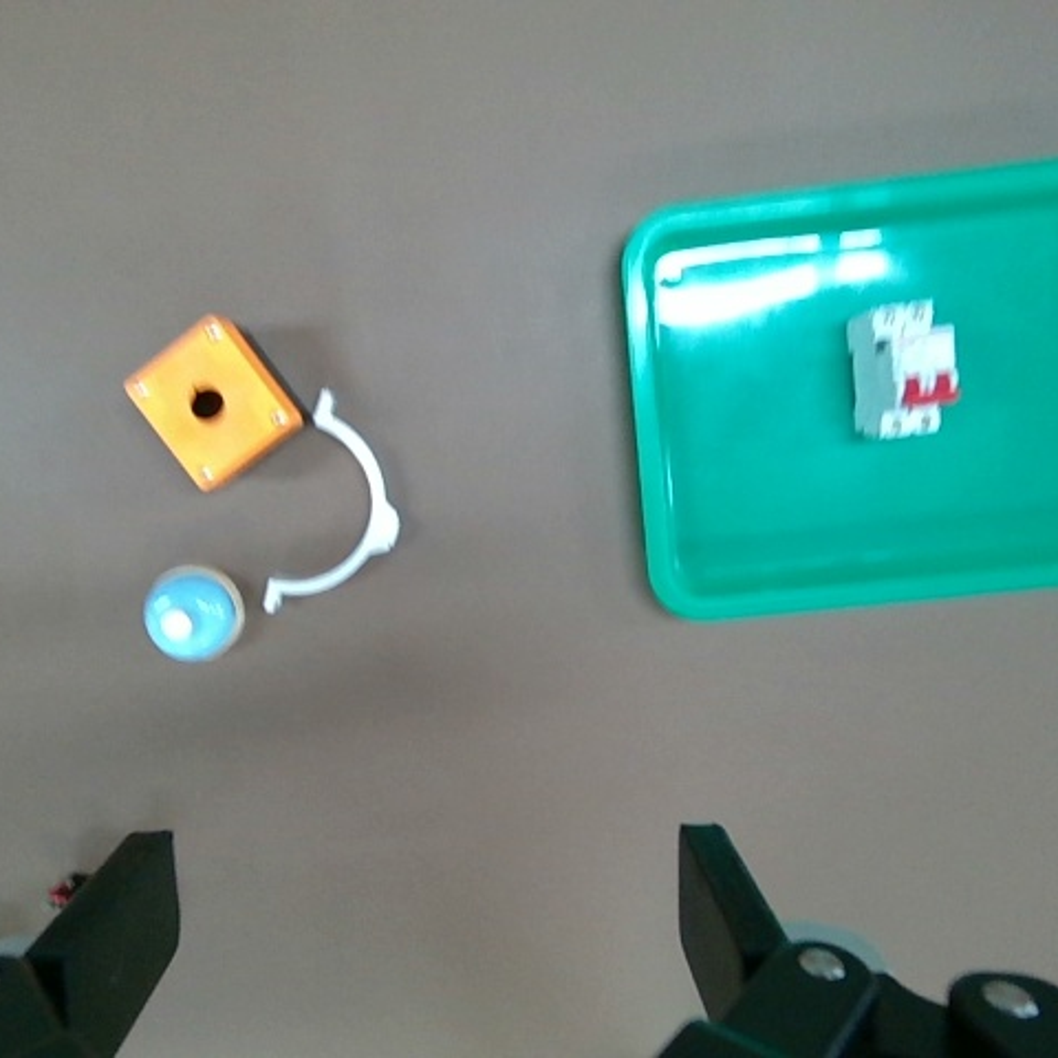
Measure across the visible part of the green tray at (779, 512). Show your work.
Real span ≈ 26.2 cm
Edges: (890, 181), (931, 595)
Span in the image = √((931 − 890)² + (595 − 181)²) = 416 px
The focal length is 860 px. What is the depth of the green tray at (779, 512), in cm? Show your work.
Depth = focal length × real span ÷ span in the image = 860 × 26.2 ÷ 416 = 54.2 cm
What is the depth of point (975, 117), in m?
0.532
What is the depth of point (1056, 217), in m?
0.538
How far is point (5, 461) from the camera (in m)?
0.588
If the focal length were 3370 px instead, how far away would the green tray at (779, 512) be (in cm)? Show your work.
Depth = focal length × real span ÷ span in the image = 3370 × 26.2 ÷ 416 = 212.2 cm
